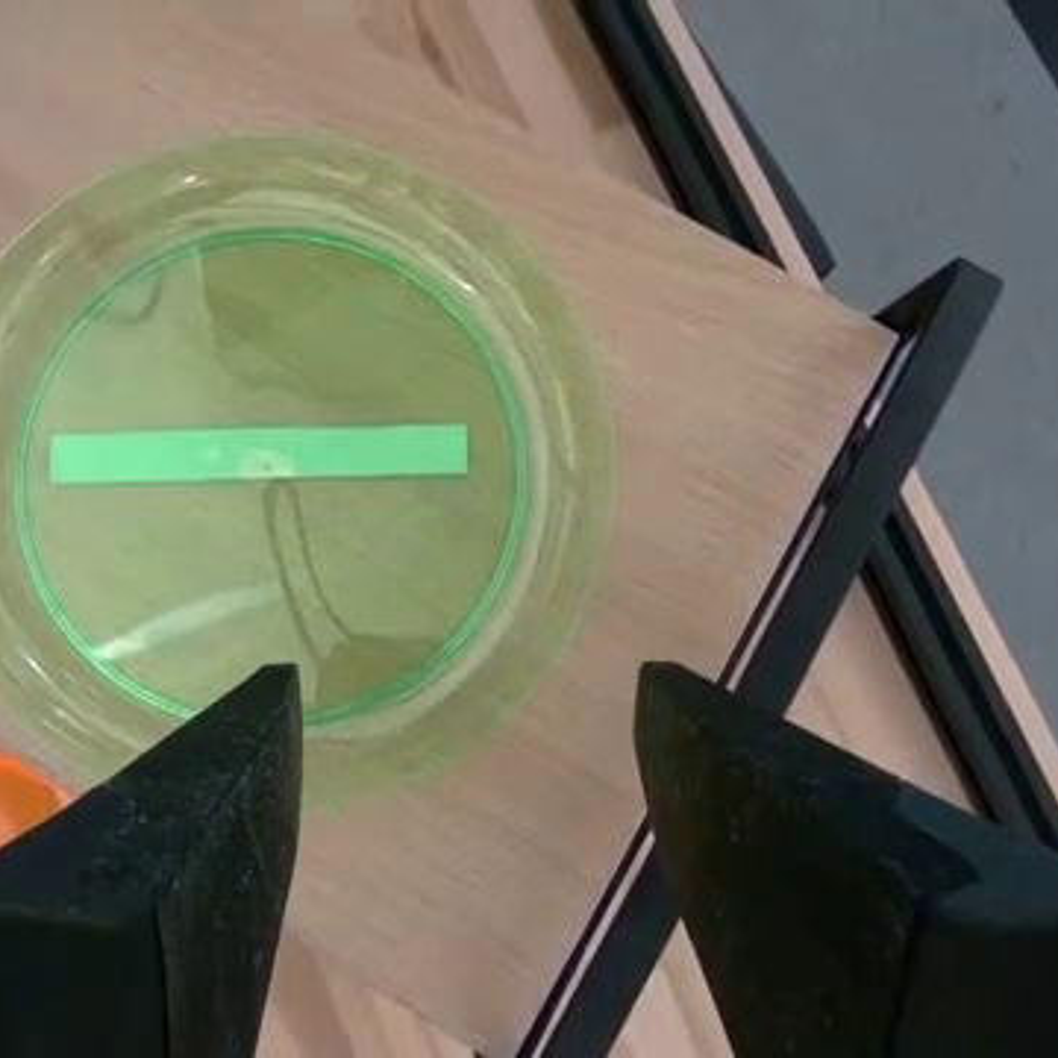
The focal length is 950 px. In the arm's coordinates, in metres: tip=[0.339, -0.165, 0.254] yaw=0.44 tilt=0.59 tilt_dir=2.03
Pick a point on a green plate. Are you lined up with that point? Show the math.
Green plate: pixel (263, 465)
Going straight down, the gripper lands at: (440, 722)
Gap right in the picture ≈ -0.043 m
Gap up in the picture ≈ 0.062 m
Picture right, in the arm's axes = (cos(yaw), sin(yaw)) = (cos(0.44), sin(0.44)) = (0.905, 0.426)
Picture up, in the arm's axes = (-sin(yaw), cos(yaw)) = (-0.426, 0.905)
Move = gap right × picture right + gap up × picture up = -0.043 × (0.905, 0.426) + 0.062 × (-0.426, 0.905) = (-0.065, 0.038) m
New position = tip + move = (0.339, -0.165) + (-0.065, 0.038) = (0.274, -0.127) m
Length of the move = √((-0.065)² + 0.038²) = 0.075 m
Lined up (within 0.02 m)? 0.075 ≥ 0.02, so no
